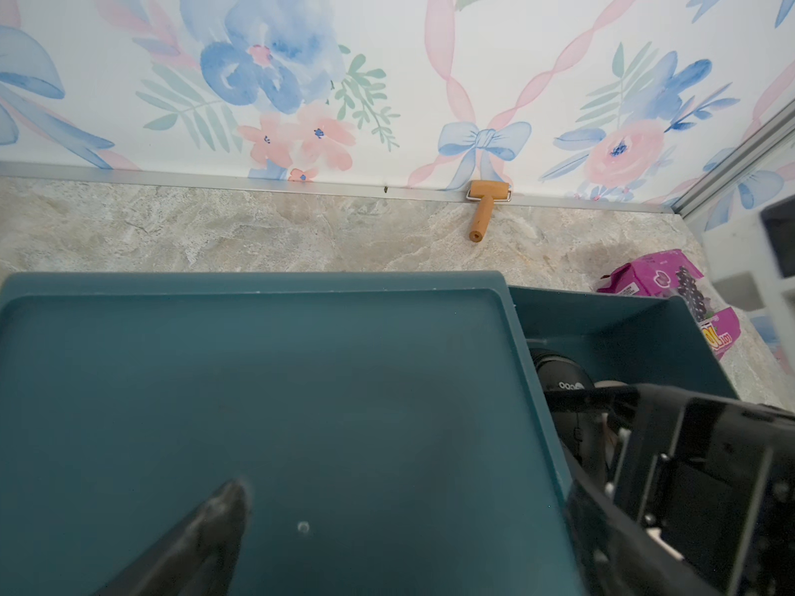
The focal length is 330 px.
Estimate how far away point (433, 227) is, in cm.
48.4
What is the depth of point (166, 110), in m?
0.380
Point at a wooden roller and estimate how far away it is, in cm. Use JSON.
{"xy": [486, 191], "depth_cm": 53.0}
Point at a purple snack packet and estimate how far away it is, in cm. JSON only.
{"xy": [661, 274], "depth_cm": 45.8}
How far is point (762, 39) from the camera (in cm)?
45.2
